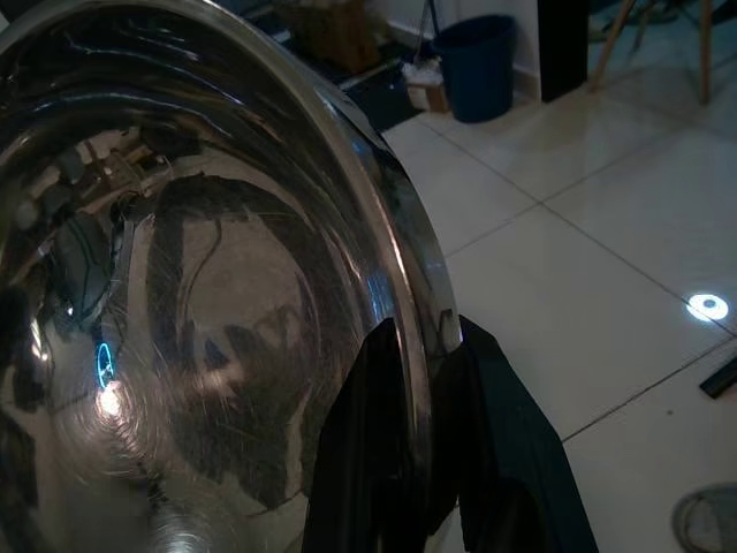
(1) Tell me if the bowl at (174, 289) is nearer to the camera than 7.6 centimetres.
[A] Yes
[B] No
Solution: B
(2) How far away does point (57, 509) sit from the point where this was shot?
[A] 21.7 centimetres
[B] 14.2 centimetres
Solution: B
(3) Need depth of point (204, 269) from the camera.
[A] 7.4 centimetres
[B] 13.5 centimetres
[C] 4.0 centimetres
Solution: B
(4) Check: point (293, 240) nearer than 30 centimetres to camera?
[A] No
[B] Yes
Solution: B
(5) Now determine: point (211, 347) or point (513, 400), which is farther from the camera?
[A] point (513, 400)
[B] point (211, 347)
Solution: B
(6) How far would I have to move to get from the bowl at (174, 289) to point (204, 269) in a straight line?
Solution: 1.4 centimetres
